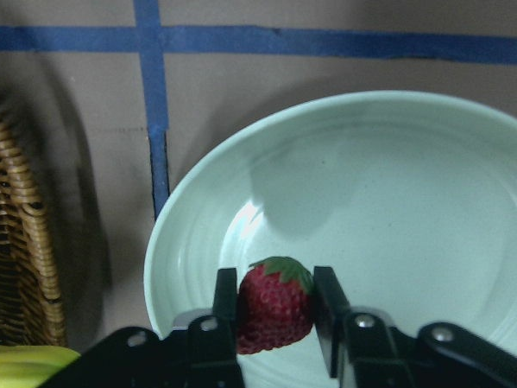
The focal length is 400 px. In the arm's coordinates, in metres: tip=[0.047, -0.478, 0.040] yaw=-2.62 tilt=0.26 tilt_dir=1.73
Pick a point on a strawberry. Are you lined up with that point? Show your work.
Strawberry: pixel (274, 299)
Spot straight below the gripper: (276, 290)
Error right in the picture ~ 0.000 m
Error up in the picture ~ 0.010 m (measured in the arm's xy plane; from this camera angle, the point appears below the landing spot)
Picture right, in the arm's axes = (cos(yaw), sin(yaw)) = (cos(-2.62), sin(-2.62)) = (-0.867, -0.498)
Picture up, in the arm's axes = (-sin(yaw), cos(yaw)) = (0.498, -0.867)
Move = error right * picture right + error up * picture up = 0.000 * (-0.867, -0.498) + 0.010 * (0.498, -0.867) = (0.005, -0.009) m
New position = tip + move = (0.047, -0.478) + (0.005, -0.009) = (0.052, -0.487) m
Length of the move = sqrt(0.005**2 + (-0.009)**2) = 0.010 m
Lined up (within 0.02 m)? 0.010 < 0.02, so yes
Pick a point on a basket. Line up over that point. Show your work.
Basket: pixel (13, 305)
Spot straight below the gripper: (276, 290)
Error right in the picture ~ -0.146 m
Error up in the picture ~ -0.047 m
Picture right, in the arm's axes = (cos(yaw), sin(yaw)) = (cos(-2.62), sin(-2.62)) = (-0.867, -0.498)
Picture up, in the arm's axes = (-sin(yaw), cos(yaw)) = (0.498, -0.867)
Move = error right * picture right + error up * picture up = -0.146 * (-0.867, -0.498) + (-0.047) * (0.498, -0.867) = (0.103, 0.113) m
New position = tip + move = (0.047, -0.478) + (0.103, 0.113) = (0.150, -0.365) m
Length of the move = sqrt(0.103**2 + 0.113**2) = 0.153 m
Already lined up (within 0.02 m)? 0.153 >= 0.02, so no
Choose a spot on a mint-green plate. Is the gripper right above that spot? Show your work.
Mint-green plate: pixel (385, 187)
Spot straight below the gripper: (276, 290)
Error right in the picture ~ 0.045 m
Error up in the picture ~ 0.030 m
Picture right, in the arm's axes = (cos(yaw), sin(yaw)) = (cos(-2.62), sin(-2.62)) = (-0.867, -0.498)
Picture up, in the arm's axes = (-sin(yaw), cos(yaw)) = (0.498, -0.867)
Move = error right * picture right + error up * picture up = 0.045 * (-0.867, -0.498) + 0.030 * (0.498, -0.867) = (-0.024, -0.048) m
New position = tip + move = (0.047, -0.478) + (-0.024, -0.048) = (0.023, -0.526) m
Length of the move = sqrt((-0.024)**2 + (-0.048)**2) = 0.054 m
Lined up (within 0.02 m)? 0.054 >= 0.02, so no
